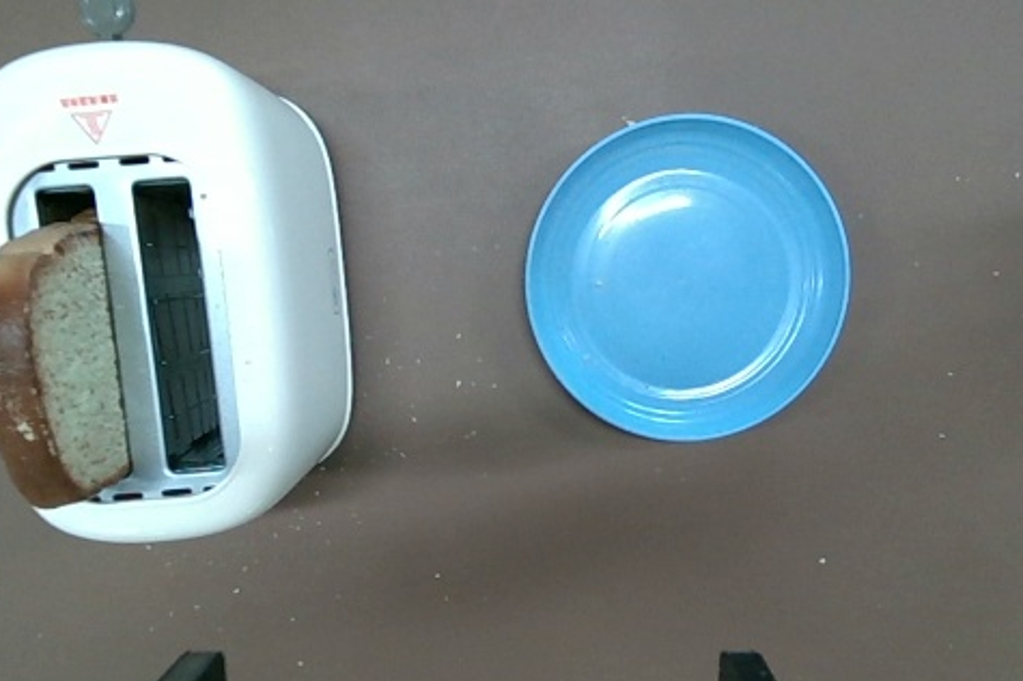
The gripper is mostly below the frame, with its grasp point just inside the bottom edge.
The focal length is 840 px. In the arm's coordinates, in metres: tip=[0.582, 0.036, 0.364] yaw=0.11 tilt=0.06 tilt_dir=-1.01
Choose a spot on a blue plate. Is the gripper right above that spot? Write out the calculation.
Blue plate: at (685, 259)
Where the gripper would land: (499, 371)
Gap right in the image ≈ 0.118 m
Gap up in the image ≈ 0.069 m
Image right, in the arm's axes = (cos(yaw), sin(yaw)) = (cos(0.11), sin(0.11)) = (0.994, 0.110)
Image up, in the arm's axes = (-sin(yaw), cos(yaw)) = (-0.110, 0.994)
Move = gap right * image right + gap up * image up = 0.118 * (0.994, 0.110) + 0.069 * (-0.110, 0.994) = (0.110, 0.082) m
Target = tip + move = (0.582, 0.036) + (0.110, 0.082) = (0.692, 0.118) m
Length of the move = sqrt(0.110^2 + 0.082^2) = 0.137 m
Lined up (within 0.02 m)? 0.137 >= 0.02, so no
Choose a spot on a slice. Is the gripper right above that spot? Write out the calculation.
Slice: at (39, 296)
Where the gripper would land: (499, 371)
Gap right in the image ≈ -0.164 m
Gap up in the image ≈ 0.066 m
Image right, in the arm's axes = (cos(yaw), sin(yaw)) = (cos(0.11), sin(0.11)) = (0.994, 0.110)
Image up, in the arm's axes = (-sin(yaw), cos(yaw)) = (-0.110, 0.994)
Move = gap right * image right + gap up * image up = -0.164 * (0.994, 0.110) + 0.066 * (-0.110, 0.994) = (-0.170, 0.048) m
Target = tip + move = (0.582, 0.036) + (-0.170, 0.048) = (0.412, 0.084) m
Length of the move = sqrt((-0.170)^2 + 0.048^2) = 0.177 m
Lined up (within 0.02 m)? 0.177 >= 0.02, so no
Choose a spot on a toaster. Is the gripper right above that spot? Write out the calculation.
Toaster: at (203, 173)
Where the gripper would land: (499, 371)
Gap right in the image ≈ -0.123 m
Gap up in the image ≈ 0.114 m
Image right, in the arm's axes = (cos(yaw), sin(yaw)) = (cos(0.11), sin(0.11)) = (0.994, 0.110)
Image up, in the arm's axes = (-sin(yaw), cos(yaw)) = (-0.110, 0.994)
Move = gap right * image right + gap up * image up = -0.123 * (0.994, 0.110) + 0.114 * (-0.110, 0.994) = (-0.135, 0.100) m
Target = tip + move = (0.582, 0.036) + (-0.135, 0.100) = (0.447, 0.136) m
Length of the move = sqrt((-0.135)^2 + 0.100^2) = 0.168 m
Lined up (within 0.02 m)? 0.168 >= 0.02, so no
